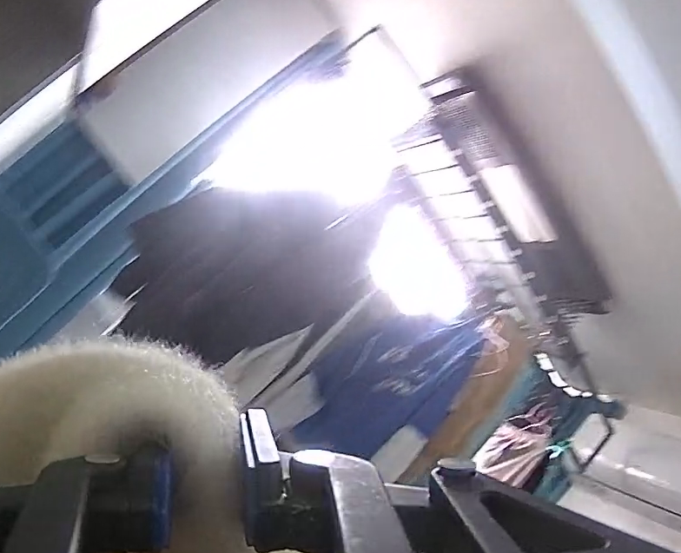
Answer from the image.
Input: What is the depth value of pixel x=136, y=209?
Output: Roughly 7.6 ft
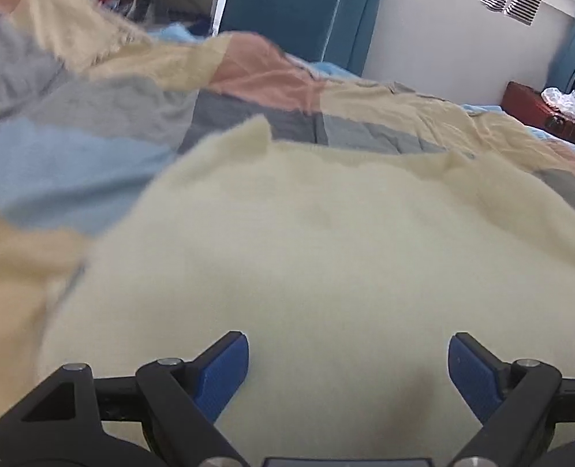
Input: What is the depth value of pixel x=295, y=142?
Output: Roughly 1.6 ft
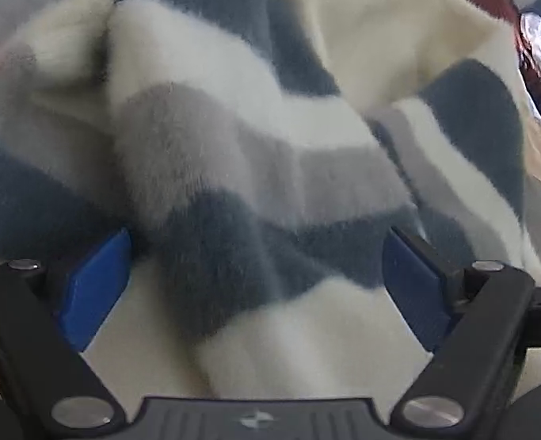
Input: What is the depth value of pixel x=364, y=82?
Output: Roughly 1.2 ft
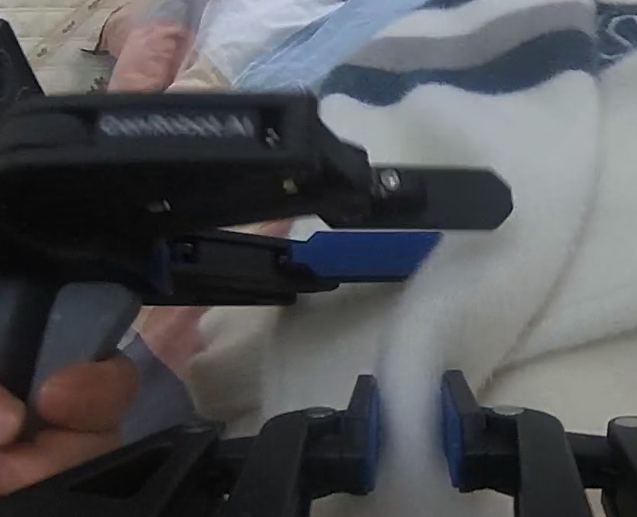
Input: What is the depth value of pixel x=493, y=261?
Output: Roughly 0.6 ft
